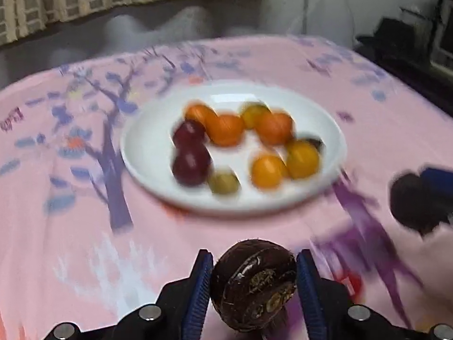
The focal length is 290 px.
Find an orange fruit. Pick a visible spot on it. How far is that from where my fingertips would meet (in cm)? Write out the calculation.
Where the fingertips would meet: at (252, 262), depth ≈ 13.1 cm
Orange fruit: at (274, 128), depth ≈ 32.5 cm
Forward = object depth − fingertip depth = 32.5 − 13.1 = 19.4 cm
Right of the fingertips ≈ 2.4 cm
Down from the fingertips ≈ -10.0 cm
Straight-line distance = √(forward² + right² + down²) = √(19.4² + 2.4² + (-10.0)²) = 22.0 cm
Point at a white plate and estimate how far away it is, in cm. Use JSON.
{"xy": [148, 150], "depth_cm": 31.8}
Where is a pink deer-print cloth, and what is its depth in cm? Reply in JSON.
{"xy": [38, 231], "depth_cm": 23.0}
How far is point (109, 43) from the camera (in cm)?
86.3
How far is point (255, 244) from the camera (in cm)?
12.2
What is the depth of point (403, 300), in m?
0.211
